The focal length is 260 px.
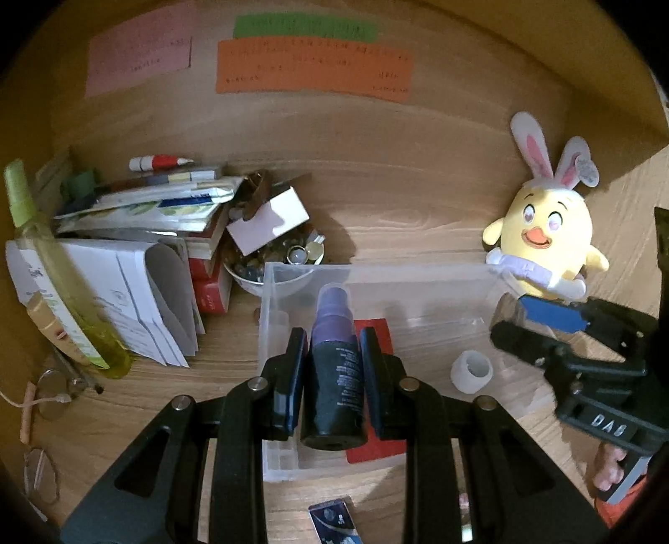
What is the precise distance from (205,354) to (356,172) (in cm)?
25.7

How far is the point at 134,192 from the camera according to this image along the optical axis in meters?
0.16

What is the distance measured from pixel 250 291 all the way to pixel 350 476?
196 millimetres

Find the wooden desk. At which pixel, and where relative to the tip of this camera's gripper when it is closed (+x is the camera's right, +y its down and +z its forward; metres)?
(418, 209), offset (0.116, -0.119, 0.203)

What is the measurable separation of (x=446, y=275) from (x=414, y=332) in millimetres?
72

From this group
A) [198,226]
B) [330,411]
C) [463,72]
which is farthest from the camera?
[463,72]

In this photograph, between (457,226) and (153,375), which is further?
(457,226)

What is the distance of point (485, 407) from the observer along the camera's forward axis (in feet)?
0.20

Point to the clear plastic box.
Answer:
(376, 276)

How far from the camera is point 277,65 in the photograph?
192 mm

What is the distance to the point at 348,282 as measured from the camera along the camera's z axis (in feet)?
0.75

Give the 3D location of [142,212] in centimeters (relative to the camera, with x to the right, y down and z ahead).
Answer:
(-14.4, -4.4, 15.1)

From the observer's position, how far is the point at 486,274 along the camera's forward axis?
0.25m

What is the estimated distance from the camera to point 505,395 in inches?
7.92

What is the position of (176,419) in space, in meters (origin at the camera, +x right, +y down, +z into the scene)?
(-0.048, 0.045, 0.057)

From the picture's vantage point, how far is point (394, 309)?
26.3cm

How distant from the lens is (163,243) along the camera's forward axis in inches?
5.85

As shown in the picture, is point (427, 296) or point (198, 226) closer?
point (198, 226)

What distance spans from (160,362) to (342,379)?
0.21m
